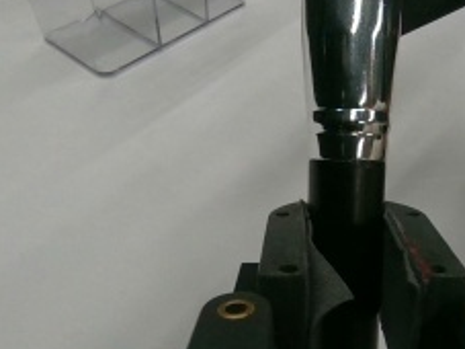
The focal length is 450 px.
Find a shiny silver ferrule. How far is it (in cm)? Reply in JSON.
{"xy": [351, 7], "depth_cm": 8.0}
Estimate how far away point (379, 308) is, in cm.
9.0
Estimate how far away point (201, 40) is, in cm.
29.1
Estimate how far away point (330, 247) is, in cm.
8.7
